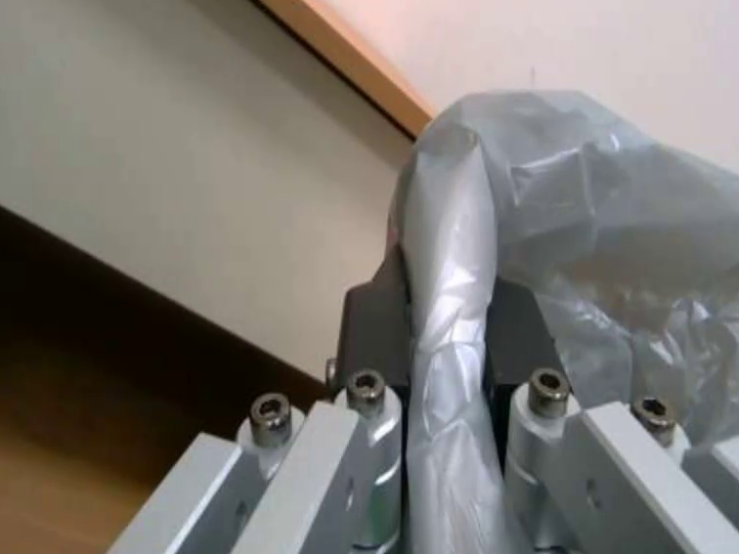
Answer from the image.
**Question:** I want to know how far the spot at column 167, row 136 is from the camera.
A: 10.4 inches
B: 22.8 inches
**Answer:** A

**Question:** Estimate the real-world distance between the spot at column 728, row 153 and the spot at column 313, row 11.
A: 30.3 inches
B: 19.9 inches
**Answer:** A

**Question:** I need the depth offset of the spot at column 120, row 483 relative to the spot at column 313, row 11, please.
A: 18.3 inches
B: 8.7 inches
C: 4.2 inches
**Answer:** B

